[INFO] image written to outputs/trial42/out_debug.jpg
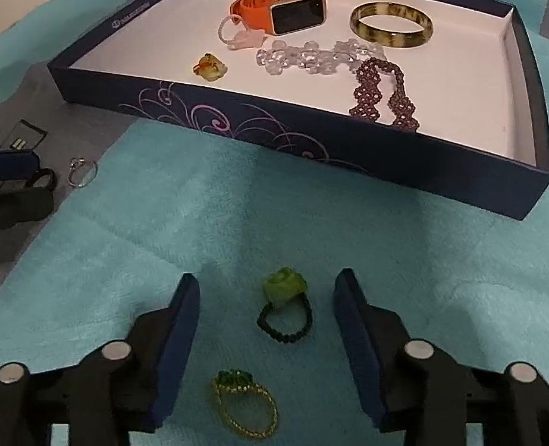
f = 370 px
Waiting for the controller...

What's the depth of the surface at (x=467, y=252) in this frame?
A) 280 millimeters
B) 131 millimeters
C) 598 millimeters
B
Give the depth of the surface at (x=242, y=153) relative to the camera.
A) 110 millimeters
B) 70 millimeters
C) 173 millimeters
C
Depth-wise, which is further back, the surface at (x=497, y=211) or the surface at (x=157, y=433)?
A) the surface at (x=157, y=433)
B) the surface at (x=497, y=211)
B
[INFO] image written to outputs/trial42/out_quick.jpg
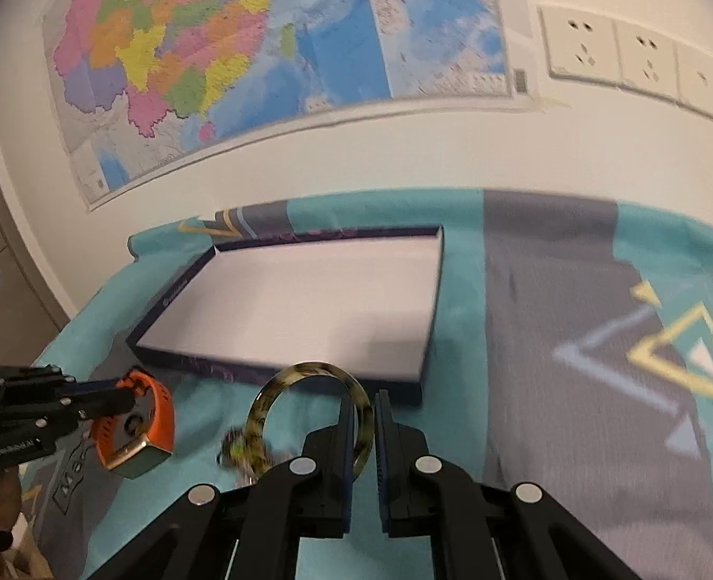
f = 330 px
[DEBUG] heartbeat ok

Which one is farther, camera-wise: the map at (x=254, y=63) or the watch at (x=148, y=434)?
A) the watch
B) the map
B
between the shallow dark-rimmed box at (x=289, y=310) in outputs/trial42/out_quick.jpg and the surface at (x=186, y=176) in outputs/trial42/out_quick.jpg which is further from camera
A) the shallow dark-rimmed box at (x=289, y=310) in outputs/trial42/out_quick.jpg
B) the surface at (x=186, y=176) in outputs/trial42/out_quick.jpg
B
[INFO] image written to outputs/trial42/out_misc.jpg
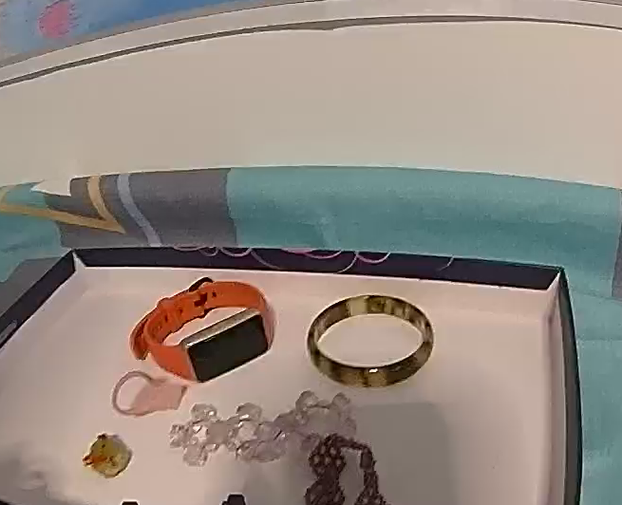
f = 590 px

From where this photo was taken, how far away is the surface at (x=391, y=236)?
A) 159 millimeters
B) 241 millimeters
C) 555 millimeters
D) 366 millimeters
D
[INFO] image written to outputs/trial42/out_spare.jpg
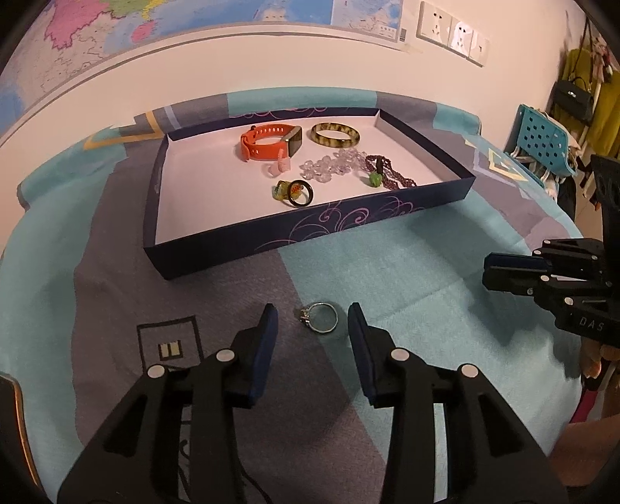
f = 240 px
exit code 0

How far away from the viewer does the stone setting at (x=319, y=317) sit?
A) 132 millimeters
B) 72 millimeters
A
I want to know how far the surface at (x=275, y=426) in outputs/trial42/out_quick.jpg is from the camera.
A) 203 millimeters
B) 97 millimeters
A
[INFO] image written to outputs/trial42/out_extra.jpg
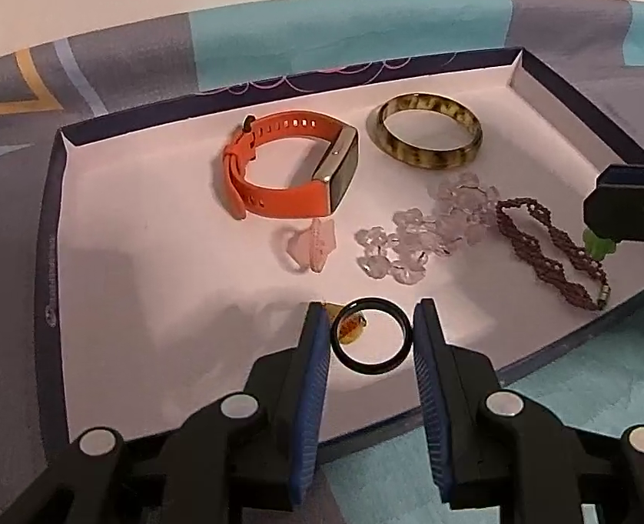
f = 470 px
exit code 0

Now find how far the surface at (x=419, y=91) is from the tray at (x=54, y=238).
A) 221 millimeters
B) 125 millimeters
A
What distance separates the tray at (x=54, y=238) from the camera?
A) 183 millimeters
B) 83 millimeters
A
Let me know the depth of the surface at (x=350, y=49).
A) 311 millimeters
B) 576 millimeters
A
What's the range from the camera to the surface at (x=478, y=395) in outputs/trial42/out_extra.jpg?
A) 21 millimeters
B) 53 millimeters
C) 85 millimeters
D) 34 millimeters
C
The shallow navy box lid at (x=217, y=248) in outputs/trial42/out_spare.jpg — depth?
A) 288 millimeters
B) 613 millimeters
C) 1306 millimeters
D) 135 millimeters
D
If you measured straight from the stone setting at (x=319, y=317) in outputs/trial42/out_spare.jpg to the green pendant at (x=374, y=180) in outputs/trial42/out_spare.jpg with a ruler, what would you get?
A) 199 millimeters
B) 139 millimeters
B
